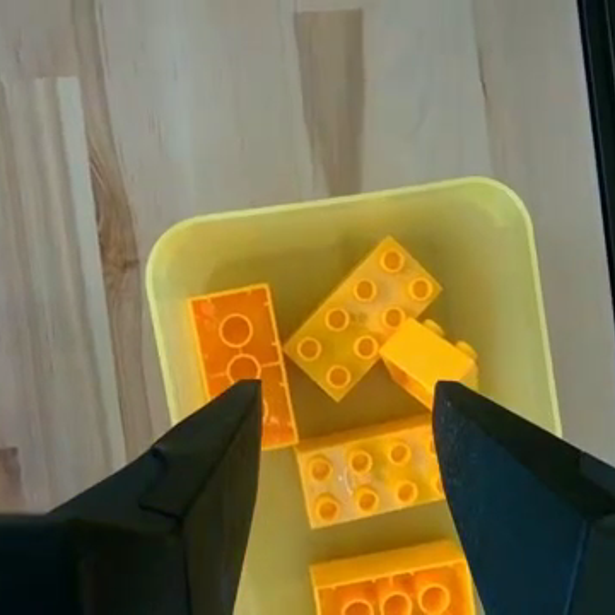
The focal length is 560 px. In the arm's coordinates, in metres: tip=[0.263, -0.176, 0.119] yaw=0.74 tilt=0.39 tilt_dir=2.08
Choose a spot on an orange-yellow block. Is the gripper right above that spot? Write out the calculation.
Orange-yellow block: at (231, 315)
Going straight down, the gripper lands at: (307, 369)
Offset right in the image ≈ -0.030 m
Offset up in the image ≈ 0.022 m
Image right, in the arm's axes = (cos(yaw), sin(yaw)) = (cos(0.74), sin(0.74)) = (0.738, 0.674)
Image up, in the arm's axes = (-sin(yaw), cos(yaw)) = (-0.674, 0.738)
Move = offset right × image right + offset up × image up = -0.030 × (0.738, 0.674) + 0.022 × (-0.674, 0.738) = (-0.037, -0.004) m
Goal = tip + move = (0.263, -0.176) + (-0.037, -0.004) = (0.226, -0.180) m
Length of the move = √((-0.037)² + (-0.004)²) = 0.037 m
Lined up (within 0.02 m)? 0.037 ≥ 0.02, so no
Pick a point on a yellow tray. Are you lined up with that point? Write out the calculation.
Yellow tray: at (292, 246)
Going straight down, the gripper lands at: (307, 369)
Offset right in the image ≈ -0.005 m
Offset up in the image ≈ 0.053 m
Image right, in the arm's axes = (cos(yaw), sin(yaw)) = (cos(0.74), sin(0.74)) = (0.738, 0.674)
Image up, in the arm's axes = (-sin(yaw), cos(yaw)) = (-0.674, 0.738)
Move = offset right × image right + offset up × image up = -0.005 × (0.738, 0.674) + 0.053 × (-0.674, 0.738) = (-0.039, 0.036) m
Goal = tip + move = (0.263, -0.176) + (-0.039, 0.036) = (0.224, -0.140) m
Length of the move = √((-0.039)² + 0.036²) = 0.053 m
Lined up (within 0.02 m)? 0.053 ≥ 0.02, so no
